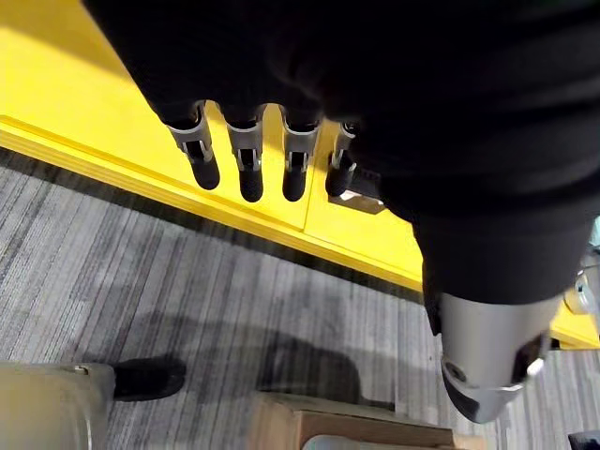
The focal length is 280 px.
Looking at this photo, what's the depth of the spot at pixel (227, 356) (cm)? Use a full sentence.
From the look of it, the spot at pixel (227, 356) is 54.1 cm from the camera.
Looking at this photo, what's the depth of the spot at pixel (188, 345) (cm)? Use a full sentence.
From the look of it, the spot at pixel (188, 345) is 52.1 cm from the camera.
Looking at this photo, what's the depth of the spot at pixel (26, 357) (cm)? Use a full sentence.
From the look of it, the spot at pixel (26, 357) is 42.5 cm from the camera.
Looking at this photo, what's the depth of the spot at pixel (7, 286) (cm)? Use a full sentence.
From the look of it, the spot at pixel (7, 286) is 44.2 cm from the camera.
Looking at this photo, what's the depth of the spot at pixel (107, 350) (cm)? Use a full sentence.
From the look of it, the spot at pixel (107, 350) is 47.0 cm from the camera.
